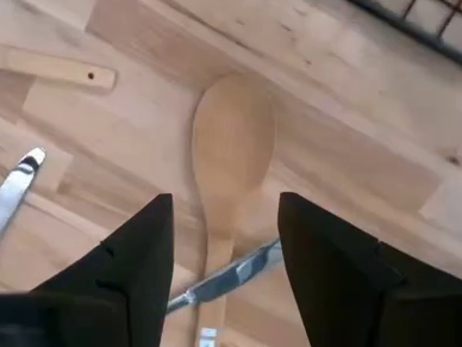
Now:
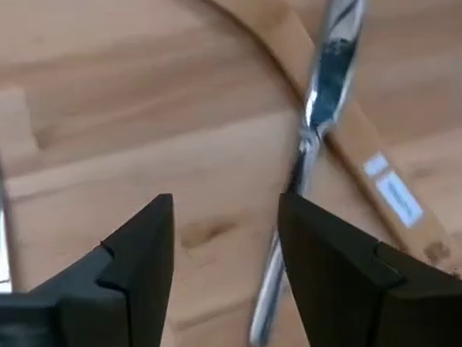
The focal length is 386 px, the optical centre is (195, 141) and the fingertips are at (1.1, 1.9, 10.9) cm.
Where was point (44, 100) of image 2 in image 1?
[78, 171]
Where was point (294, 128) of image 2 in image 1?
[187, 285]
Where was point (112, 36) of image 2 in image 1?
[138, 170]
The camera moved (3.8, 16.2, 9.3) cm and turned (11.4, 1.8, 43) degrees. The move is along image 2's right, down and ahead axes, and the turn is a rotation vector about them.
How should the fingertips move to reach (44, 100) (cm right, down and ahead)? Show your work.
In image 1: (78, 171)
Lens distortion: small
Corrected for the turn = (78, 171) rotated by (-11.4, -1.8, -43) degrees = (143, 327)
Shift in y = 327 − 100 = 227 px
Pixels from centre = 327 − 141 = 186 px
Depth = (focal length × move down − pixels from centre × move ahead) / shift = (386 × 16.2 − 186 × 9.3) / 227 = (6253.2 − 1729.8) / 227 = 4523.4 / 227 = 19.9 cm
Right of the camera = (x − centre x) × depth / focal length = (44 − 195) × 19.9 / 386 = -7.8 cm
Down from the camera = (y − centre y) × depth / focal length = (100 − 141) × 19.9 / 386 = -2.1 cm
From the fingertips = (right, down, depth) − fingertips = (-7.8, -2.1, 19.9) − (1.1, 1.9, 10.9) = (-8.9, -4.0, 9.0) cm
Between the fingers? no
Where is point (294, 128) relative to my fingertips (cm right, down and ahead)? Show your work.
In image 1: (187, 285)
Lens distortion: small
Corrected for the turn = (187, 285) rotated by (-11.4, -1.8, -43) degrees = (314, 339)
Shift in y = 339 − 128 = 211 px
Pixels from centre = 339 − 141 = 198 px
Depth = (focal length × move down − pixels from centre × move ahead) / shift = (386 × 16.2 − 198 × 9.3) / 211 = (6253.2 − 1841.4) / 211 = 4411.8 / 211 = 20.9 cm
Right of the camera = (x − centre x) × depth / focal length = (294 − 195) × 20.9 / 386 = 5.4 cm
Down from the camera = (y − centre y) × depth / focal length = (128 − 141) × 20.9 / 386 = -0.7 cm
From the fingertips = (right, down, depth) − fingertips = (5.4, -0.7, 20.9) − (1.1, 1.9, 10.9) = (4.3, -2.6, 10.0) cm
Between the fingers? no
